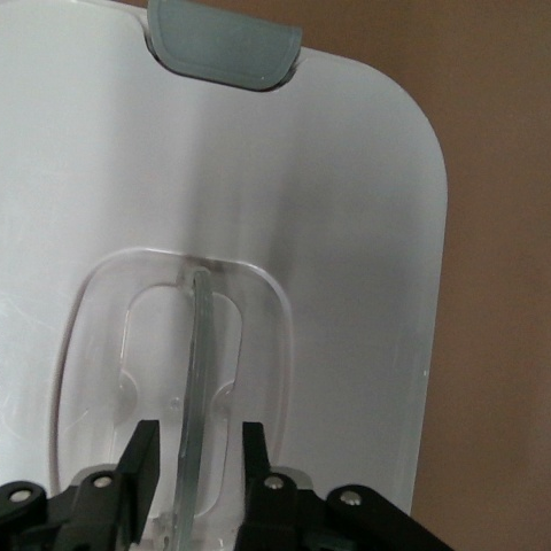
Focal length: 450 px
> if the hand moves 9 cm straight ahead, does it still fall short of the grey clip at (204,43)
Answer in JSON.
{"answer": false}
